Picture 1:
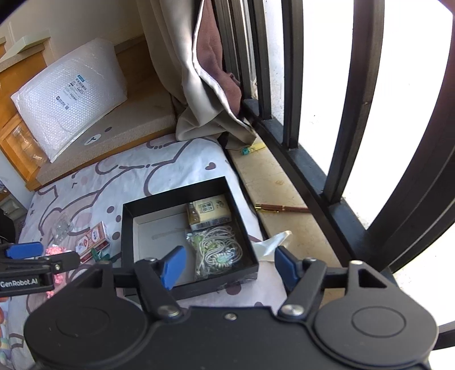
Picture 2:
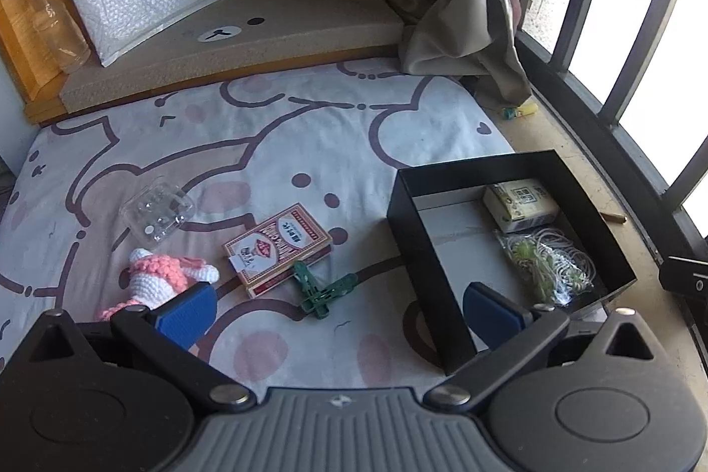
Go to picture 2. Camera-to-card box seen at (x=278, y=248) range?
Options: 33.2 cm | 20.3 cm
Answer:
33.2 cm
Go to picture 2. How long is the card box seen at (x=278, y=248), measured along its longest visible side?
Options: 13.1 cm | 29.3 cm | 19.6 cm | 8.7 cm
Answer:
8.7 cm
